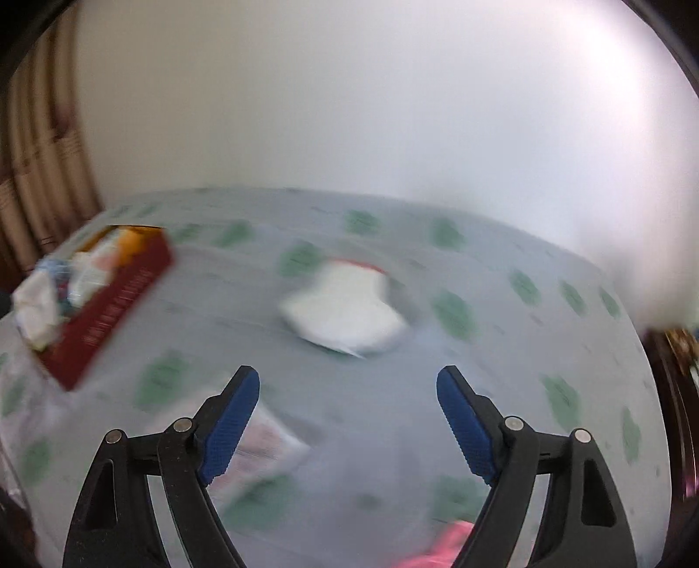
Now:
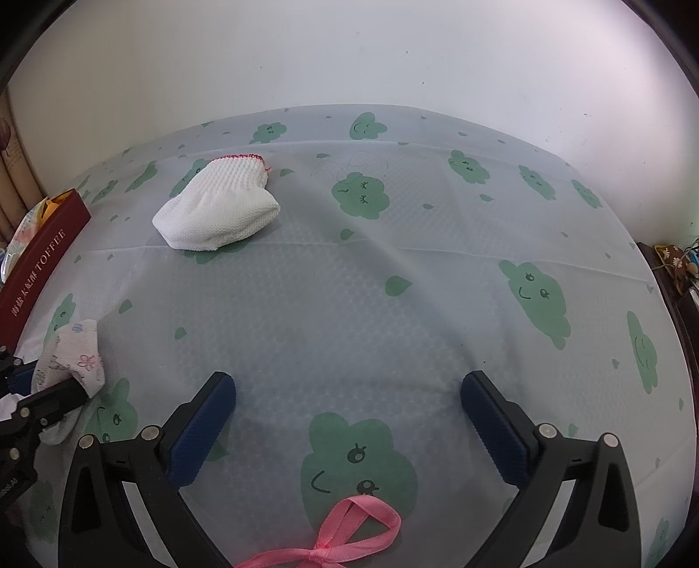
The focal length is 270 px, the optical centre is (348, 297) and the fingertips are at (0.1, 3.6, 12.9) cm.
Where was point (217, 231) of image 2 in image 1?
[359, 341]
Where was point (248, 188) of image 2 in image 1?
[380, 305]
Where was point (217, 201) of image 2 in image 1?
[358, 314]
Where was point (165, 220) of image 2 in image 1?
[304, 316]
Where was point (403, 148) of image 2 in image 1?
[477, 264]
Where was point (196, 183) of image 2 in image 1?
[333, 287]
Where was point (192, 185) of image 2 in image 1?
[328, 286]
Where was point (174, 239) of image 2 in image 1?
[317, 337]
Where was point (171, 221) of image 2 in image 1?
[311, 319]
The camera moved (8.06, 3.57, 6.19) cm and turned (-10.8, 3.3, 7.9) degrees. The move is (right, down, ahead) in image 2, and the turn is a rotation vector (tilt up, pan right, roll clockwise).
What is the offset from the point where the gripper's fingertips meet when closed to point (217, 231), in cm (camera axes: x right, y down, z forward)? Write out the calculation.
Same point in image 1: (359, 341)
Lens distortion: too large to triangulate
Estimated depth ≈ 15.1 cm
Right of the camera ≈ -8.2 cm
Down from the camera ≈ -4.1 cm
Offset = (right, down, depth) - fingertips = (-8.2, -4.1, 15.1) - (0.1, 3.6, 12.9) = (-8.3, -7.7, 2.2) cm
Is that point where the fingertips would close? no
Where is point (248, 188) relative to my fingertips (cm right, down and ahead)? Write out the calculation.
Same point in image 1: (380, 305)
Lens distortion: too large to triangulate
Estimated depth ≈ 16.5 cm
Right of the camera ≈ -6.8 cm
Down from the camera ≈ -7.4 cm
Offset = (right, down, depth) - fingertips = (-6.8, -7.4, 16.5) - (0.1, 3.6, 12.9) = (-6.9, -11.0, 3.6) cm
Is that point where the fingertips would close? no
